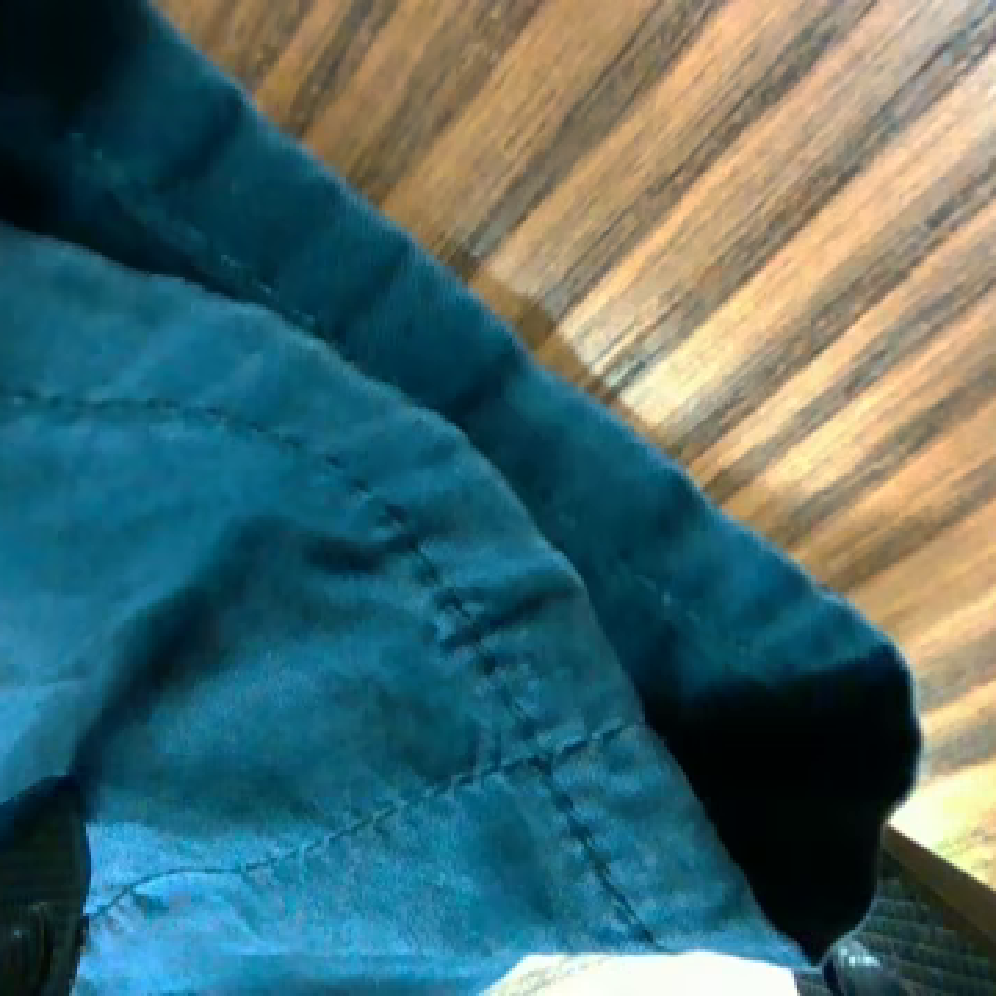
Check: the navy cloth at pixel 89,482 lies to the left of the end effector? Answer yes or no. Yes.
